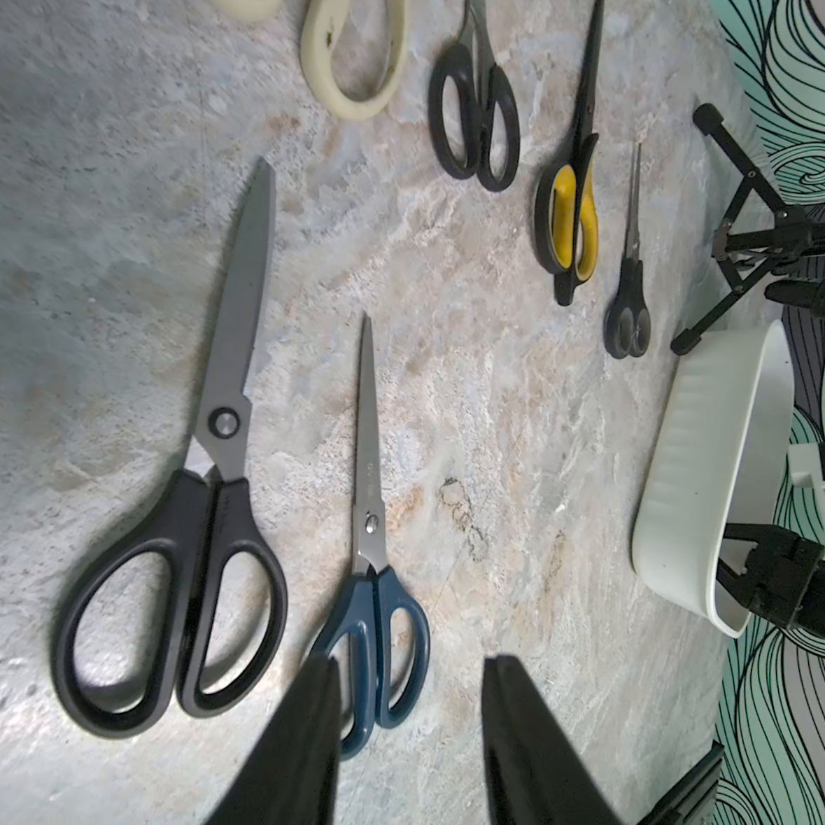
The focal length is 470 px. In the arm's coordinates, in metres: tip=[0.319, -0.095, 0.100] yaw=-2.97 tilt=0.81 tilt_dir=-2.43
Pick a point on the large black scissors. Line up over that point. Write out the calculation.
Large black scissors: at (199, 525)
Going straight down, the gripper lands at: (243, 558)
Error right in the picture ~ -0.014 m
Error up in the picture ~ 0.014 m
Picture right, in the arm's axes = (cos(yaw), sin(yaw)) = (cos(-2.97), sin(-2.97)) = (-0.985, -0.171)
Picture up, in the arm's axes = (-sin(yaw), cos(yaw)) = (0.171, -0.985)
Move = error right * picture right + error up * picture up = -0.014 * (-0.985, -0.171) + 0.014 * (0.171, -0.985) = (0.016, -0.011) m
Target = tip + move = (0.319, -0.095) + (0.016, -0.011) = (0.335, -0.106) m
Distance to move = sqrt(0.016**2 + (-0.011)**2) = 0.019 m
Lined up before the move (within 0.02 m)? 0.019 < 0.02, so yes
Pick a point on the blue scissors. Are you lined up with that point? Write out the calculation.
Blue scissors: at (371, 595)
Going straight down, the gripper lands at: (243, 558)
Error right in the picture ~ 0.056 m
Error up in the picture ~ -0.031 m
Picture right, in the arm's axes = (cos(yaw), sin(yaw)) = (cos(-2.97), sin(-2.97)) = (-0.985, -0.171)
Picture up, in the arm's axes = (-sin(yaw), cos(yaw)) = (0.171, -0.985)
Move = error right * picture right + error up * picture up = 0.056 * (-0.985, -0.171) + (-0.031) * (0.171, -0.985) = (-0.060, 0.021) m
Target = tip + move = (0.319, -0.095) + (-0.060, 0.021) = (0.259, -0.074) m
Distance to move = sqrt((-0.060)**2 + 0.021**2) = 0.064 m
Lined up (within 0.02 m)? 0.064 >= 0.02, so no
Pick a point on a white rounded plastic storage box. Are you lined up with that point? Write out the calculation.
White rounded plastic storage box: at (716, 470)
Going straight down, the gripper lands at: (243, 558)
Error right in the picture ~ 0.355 m
Error up in the picture ~ -0.016 m, after correcting for the viewing angle (in raw pixels, the point is above the landing spot)
Picture right, in the arm's axes = (cos(yaw), sin(yaw)) = (cos(-2.97), sin(-2.97)) = (-0.985, -0.171)
Picture up, in the arm's axes = (-sin(yaw), cos(yaw)) = (0.171, -0.985)
Move = error right * picture right + error up * picture up = 0.355 * (-0.985, -0.171) + (-0.016) * (0.171, -0.985) = (-0.352, -0.045) m
Target = tip + move = (0.319, -0.095) + (-0.352, -0.045) = (-0.033, -0.140) m
Distance to move = sqrt((-0.352)**2 + (-0.045)**2) = 0.355 m
Lined up (within 0.02 m)? 0.355 >= 0.02, so no
